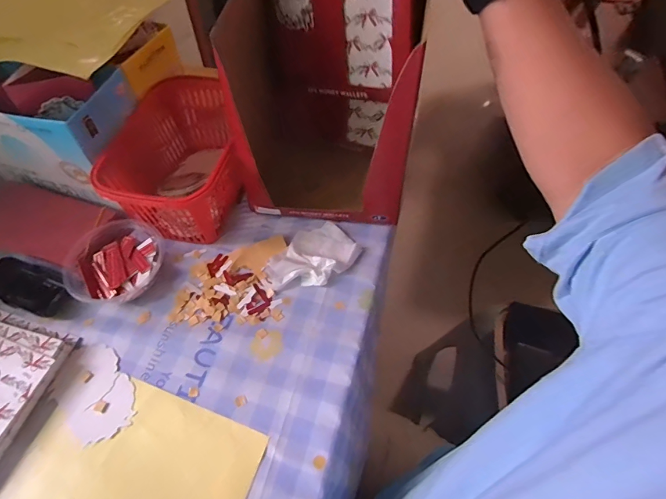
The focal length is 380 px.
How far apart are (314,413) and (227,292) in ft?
0.55

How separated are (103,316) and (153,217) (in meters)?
0.13

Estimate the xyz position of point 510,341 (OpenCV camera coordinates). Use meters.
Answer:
(0.317, 0.167, 0.729)

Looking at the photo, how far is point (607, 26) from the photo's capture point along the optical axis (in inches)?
60.01

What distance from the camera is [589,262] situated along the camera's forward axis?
293 mm

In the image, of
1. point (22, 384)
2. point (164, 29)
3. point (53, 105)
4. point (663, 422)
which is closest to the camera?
point (663, 422)

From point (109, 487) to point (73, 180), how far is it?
14.54 inches

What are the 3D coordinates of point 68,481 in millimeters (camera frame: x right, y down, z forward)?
(-253, 222, 345)

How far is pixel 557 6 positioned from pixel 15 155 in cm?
61.3

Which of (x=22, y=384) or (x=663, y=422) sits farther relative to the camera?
(x=22, y=384)

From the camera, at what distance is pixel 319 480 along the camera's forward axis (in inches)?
13.89

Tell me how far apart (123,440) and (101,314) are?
149 millimetres

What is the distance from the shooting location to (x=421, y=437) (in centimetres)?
55.5

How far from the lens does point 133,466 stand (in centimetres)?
35.3

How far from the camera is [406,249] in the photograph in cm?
118.7

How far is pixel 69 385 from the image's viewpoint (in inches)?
15.25

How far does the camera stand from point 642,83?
118.0 centimetres

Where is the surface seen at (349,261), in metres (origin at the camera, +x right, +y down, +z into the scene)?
(0.018, 0.016, 0.479)

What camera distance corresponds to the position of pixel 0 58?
16.71 inches

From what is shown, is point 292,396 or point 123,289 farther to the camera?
point 123,289

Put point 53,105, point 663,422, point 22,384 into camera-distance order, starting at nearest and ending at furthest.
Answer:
point 663,422 → point 22,384 → point 53,105

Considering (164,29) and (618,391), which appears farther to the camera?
(164,29)

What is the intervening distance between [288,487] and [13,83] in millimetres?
501
